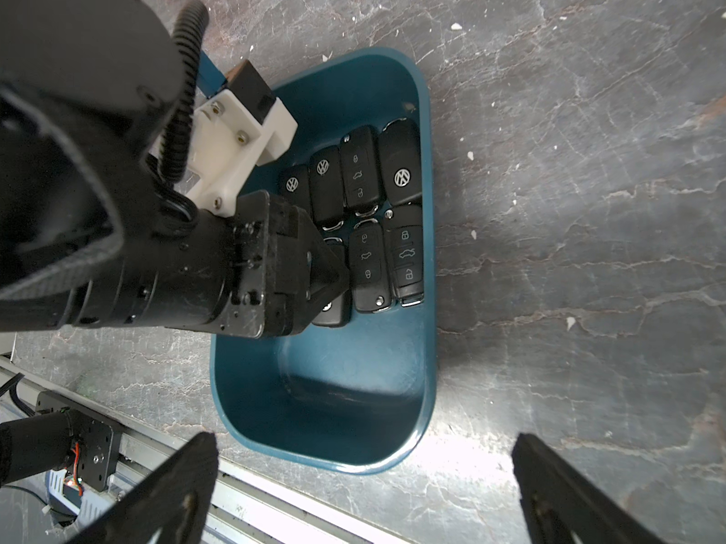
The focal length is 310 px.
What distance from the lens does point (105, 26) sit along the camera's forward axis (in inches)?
2.59

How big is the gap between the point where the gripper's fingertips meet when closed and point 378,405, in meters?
0.141

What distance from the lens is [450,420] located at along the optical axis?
21.1 cm

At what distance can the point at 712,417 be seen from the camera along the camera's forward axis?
0.156 meters

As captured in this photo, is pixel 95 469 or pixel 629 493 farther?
pixel 95 469

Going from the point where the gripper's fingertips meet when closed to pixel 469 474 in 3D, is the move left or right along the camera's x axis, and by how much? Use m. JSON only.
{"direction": "right", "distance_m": 0.069}

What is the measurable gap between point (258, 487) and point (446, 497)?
169 mm

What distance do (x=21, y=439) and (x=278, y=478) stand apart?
32.0 centimetres

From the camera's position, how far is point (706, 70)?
17.4cm

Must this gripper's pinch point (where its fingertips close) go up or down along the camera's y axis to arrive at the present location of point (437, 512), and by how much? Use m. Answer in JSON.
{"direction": "down", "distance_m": 0.103}

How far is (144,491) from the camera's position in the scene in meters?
0.069

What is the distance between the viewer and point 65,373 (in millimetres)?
442

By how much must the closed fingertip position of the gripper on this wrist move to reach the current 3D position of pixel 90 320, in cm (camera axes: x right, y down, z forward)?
(-10.4, -3.4, 2.1)

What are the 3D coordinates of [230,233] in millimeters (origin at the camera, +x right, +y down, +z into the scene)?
(-69, -19, 161)

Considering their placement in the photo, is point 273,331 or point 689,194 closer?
point 273,331

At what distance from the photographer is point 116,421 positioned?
37.5 centimetres

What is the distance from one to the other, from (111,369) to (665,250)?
55.5 centimetres

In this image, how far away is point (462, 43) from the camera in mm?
241

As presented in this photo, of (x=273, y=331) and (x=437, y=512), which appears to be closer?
(x=273, y=331)

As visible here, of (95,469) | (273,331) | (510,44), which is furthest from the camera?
(95,469)

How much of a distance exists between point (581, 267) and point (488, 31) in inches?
7.10

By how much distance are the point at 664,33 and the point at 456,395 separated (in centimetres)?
25.1

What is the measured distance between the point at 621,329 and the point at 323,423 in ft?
0.663

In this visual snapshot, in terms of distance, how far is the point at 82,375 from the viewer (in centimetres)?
42.1

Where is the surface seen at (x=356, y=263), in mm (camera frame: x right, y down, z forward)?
(-5, -6, 235)

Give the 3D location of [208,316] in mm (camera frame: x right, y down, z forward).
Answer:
(-75, 20, 150)

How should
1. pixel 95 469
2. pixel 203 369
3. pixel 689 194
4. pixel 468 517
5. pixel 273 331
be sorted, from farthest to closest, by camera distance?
pixel 95 469, pixel 203 369, pixel 468 517, pixel 689 194, pixel 273 331
